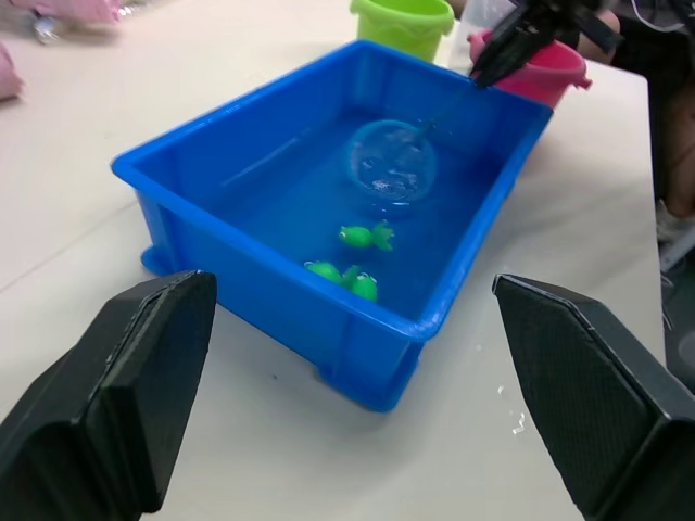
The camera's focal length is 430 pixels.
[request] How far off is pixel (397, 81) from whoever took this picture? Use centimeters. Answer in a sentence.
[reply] Pixel (397, 81) has a depth from the camera of 39.7 centimeters.
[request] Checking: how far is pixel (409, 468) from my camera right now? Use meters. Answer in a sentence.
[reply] Seen from the camera, pixel (409, 468) lies at a depth of 0.205 meters.
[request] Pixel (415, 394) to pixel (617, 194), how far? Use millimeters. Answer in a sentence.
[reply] The 3D distance between pixel (415, 394) and pixel (617, 194) comes to 338 millimeters.
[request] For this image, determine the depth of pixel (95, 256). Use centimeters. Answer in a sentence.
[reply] The range from the camera to pixel (95, 256) is 27.4 centimeters.
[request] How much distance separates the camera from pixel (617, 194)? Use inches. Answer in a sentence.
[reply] Along the camera's viewing axis, pixel (617, 194) is 16.8 inches out.
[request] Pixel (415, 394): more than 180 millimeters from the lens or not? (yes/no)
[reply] yes
